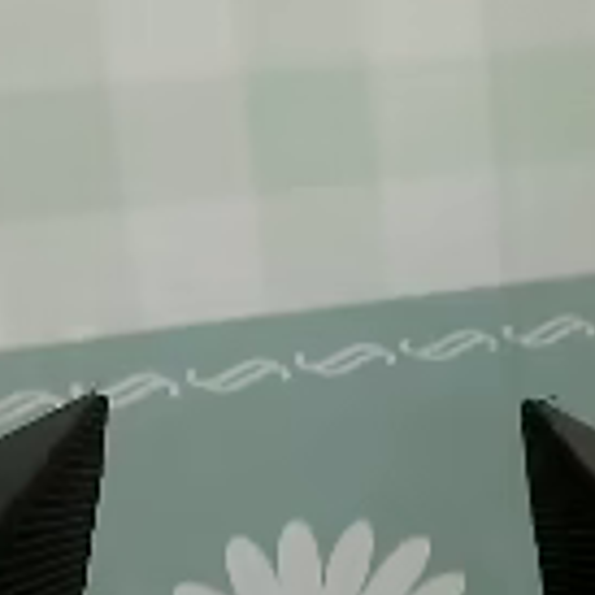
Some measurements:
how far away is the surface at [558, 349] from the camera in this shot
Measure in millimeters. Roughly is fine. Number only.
348
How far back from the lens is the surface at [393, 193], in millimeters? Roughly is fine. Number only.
330
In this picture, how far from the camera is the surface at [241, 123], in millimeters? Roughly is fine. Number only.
318
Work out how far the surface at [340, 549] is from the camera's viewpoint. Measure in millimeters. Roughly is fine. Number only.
346
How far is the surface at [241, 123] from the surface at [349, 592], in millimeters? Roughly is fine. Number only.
158
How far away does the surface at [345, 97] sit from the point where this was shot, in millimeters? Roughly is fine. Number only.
323
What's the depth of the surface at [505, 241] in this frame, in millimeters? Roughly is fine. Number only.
339
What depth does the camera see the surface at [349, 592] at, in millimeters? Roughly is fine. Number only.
349
